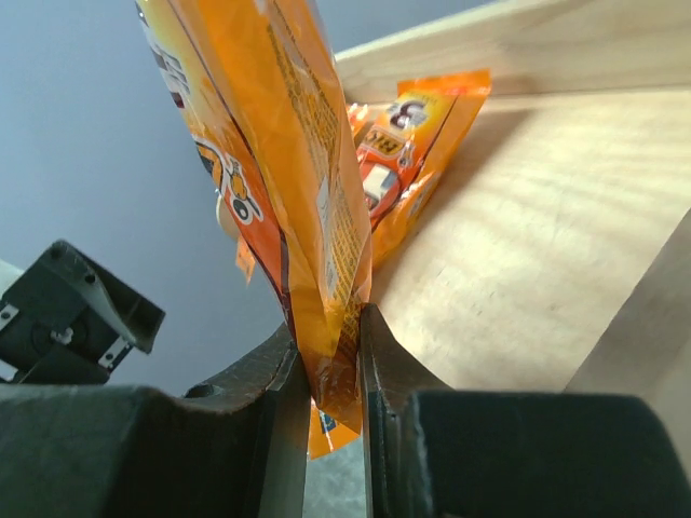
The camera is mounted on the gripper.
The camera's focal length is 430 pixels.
The surface at (x=336, y=292) appears at a camera distance of 4.2 inches.
When the surface at (x=175, y=379) and the surface at (x=136, y=104) are compared by distance to the camera, the closer is the surface at (x=136, y=104).
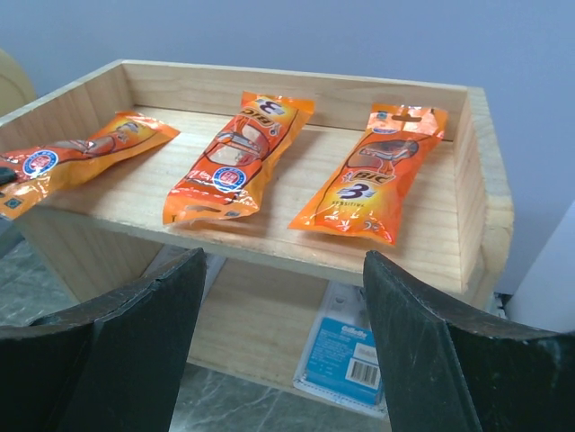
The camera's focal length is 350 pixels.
The surface at (x=321, y=256) appears at a camera distance of 9.5 inches.
When the surface at (x=527, y=178) and the surface at (x=440, y=386) are compared by distance to the camera, the closer is the surface at (x=440, y=386).
